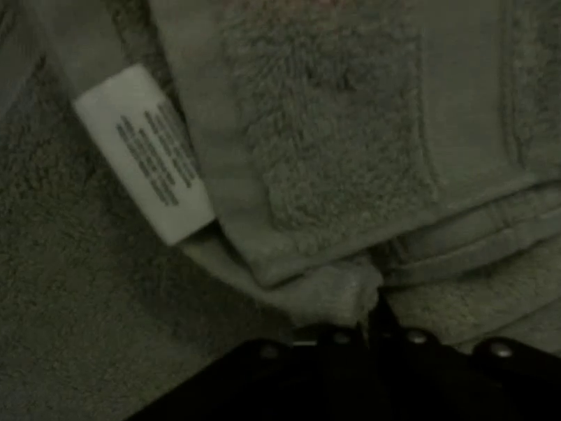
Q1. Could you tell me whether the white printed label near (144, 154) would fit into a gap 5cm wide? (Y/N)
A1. Y.

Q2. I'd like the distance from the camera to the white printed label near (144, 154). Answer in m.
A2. Estimated at 0.148m.

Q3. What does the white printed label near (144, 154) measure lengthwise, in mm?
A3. About 50mm.

